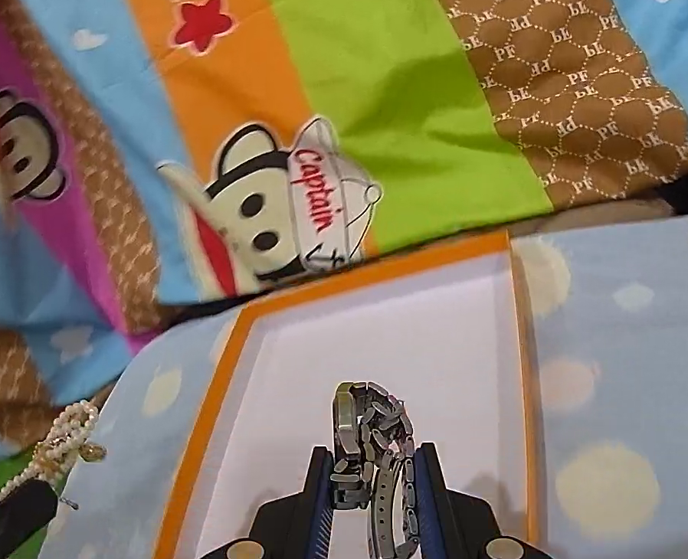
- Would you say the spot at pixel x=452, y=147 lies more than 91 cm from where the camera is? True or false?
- False.
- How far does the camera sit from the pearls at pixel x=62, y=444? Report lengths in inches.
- It's roughly 6.5 in from the lens.
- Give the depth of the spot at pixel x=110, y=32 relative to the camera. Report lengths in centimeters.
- Somewhere near 42.6 cm.
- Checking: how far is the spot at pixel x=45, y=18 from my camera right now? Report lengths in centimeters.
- Maybe 41.9 cm.
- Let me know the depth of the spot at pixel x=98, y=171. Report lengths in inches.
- Estimated at 22.0 in.
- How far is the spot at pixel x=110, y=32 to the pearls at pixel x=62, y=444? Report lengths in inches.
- Roughly 17.8 in.
